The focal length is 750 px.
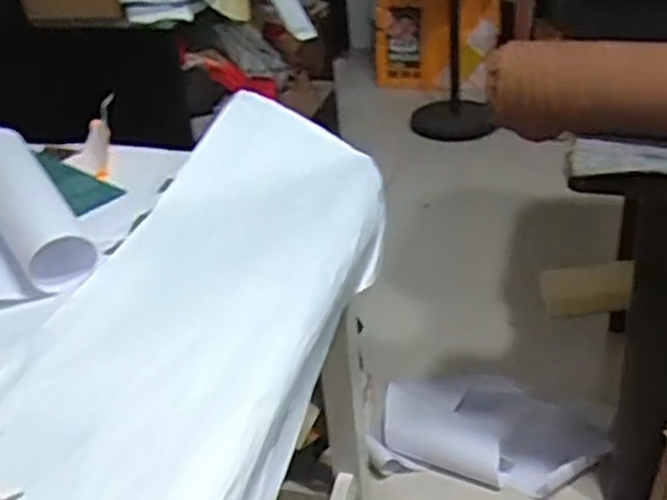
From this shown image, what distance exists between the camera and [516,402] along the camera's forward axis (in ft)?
4.992

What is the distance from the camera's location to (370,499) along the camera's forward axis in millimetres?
1388

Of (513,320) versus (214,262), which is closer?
(214,262)

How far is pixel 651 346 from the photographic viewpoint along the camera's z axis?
4.148 ft

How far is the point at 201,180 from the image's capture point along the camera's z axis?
0.926m

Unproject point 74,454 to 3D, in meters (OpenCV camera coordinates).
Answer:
(-0.222, 0.176, 0.653)

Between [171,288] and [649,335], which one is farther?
[649,335]

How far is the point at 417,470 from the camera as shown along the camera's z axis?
1448 millimetres

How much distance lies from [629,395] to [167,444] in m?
0.940

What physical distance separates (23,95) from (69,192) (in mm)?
759

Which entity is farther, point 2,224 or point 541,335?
point 541,335

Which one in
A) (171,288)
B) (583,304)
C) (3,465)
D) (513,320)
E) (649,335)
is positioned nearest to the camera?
(3,465)

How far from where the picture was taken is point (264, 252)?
84.2 cm

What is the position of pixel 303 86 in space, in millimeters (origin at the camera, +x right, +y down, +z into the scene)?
(-84, -462, 2114)

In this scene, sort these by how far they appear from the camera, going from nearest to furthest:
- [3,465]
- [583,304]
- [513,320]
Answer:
[3,465] → [583,304] → [513,320]

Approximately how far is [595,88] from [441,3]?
1.962m

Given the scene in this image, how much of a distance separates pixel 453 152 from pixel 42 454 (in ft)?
6.479

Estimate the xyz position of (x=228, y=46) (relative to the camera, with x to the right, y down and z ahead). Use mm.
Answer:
(-243, -470, 1740)

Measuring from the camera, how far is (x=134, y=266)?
0.817 meters

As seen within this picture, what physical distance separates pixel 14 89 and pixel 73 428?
3.905 feet

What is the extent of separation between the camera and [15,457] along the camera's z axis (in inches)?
24.97

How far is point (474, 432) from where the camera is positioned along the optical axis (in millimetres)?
1476

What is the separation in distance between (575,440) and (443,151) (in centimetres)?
119.3
